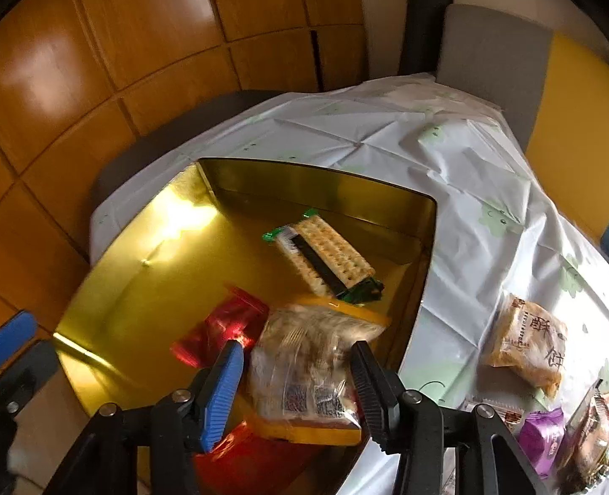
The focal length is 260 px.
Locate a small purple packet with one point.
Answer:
[543, 438]

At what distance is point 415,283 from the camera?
19.2cm

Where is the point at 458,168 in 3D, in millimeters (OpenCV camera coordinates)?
(204, -111, 291)

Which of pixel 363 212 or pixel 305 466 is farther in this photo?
pixel 363 212

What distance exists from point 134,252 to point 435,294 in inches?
11.93

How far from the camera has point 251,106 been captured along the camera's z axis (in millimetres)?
551

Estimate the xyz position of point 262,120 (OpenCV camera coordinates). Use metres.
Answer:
(-0.079, -0.250, 0.459)

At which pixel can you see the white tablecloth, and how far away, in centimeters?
[466, 173], 28.3 centimeters

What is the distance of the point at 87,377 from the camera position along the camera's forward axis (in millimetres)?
166

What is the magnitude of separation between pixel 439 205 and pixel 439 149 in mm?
123

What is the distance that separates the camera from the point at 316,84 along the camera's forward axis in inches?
39.02

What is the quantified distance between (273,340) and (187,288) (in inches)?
5.37

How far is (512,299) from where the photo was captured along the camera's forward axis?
0.163 m

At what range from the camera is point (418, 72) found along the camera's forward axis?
0.756 m

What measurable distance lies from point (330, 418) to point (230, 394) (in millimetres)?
54

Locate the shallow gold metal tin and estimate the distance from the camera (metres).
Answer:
(137, 278), 0.247 metres

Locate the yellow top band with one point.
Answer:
(337, 305)

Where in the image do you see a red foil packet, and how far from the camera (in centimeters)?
(225,328), 16.3 centimeters

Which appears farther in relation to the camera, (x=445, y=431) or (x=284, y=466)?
(x=284, y=466)

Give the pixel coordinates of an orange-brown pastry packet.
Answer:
[526,345]

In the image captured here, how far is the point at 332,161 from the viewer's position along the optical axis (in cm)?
32.5

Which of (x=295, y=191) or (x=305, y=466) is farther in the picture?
(x=295, y=191)

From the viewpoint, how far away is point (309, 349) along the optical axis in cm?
12.4
